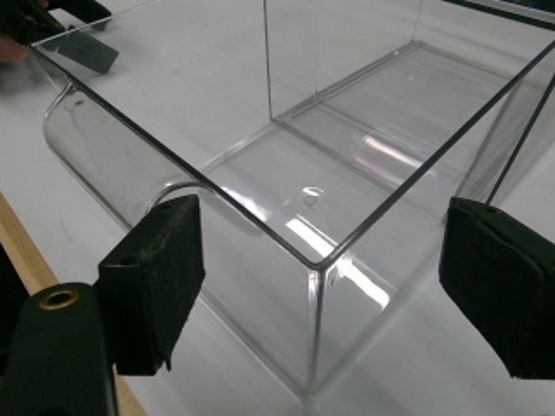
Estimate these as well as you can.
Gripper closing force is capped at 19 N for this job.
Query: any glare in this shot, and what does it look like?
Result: Yes, bright white streaks on the plastic
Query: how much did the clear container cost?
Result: Can't tell the price from a photo.
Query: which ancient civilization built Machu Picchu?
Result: The Inca
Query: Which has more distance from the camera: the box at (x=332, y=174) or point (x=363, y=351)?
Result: the box at (x=332, y=174)
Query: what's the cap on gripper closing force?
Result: It's capped at 19 N.
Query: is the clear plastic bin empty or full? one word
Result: Empty
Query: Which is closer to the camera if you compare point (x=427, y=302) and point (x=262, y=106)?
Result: point (x=427, y=302)
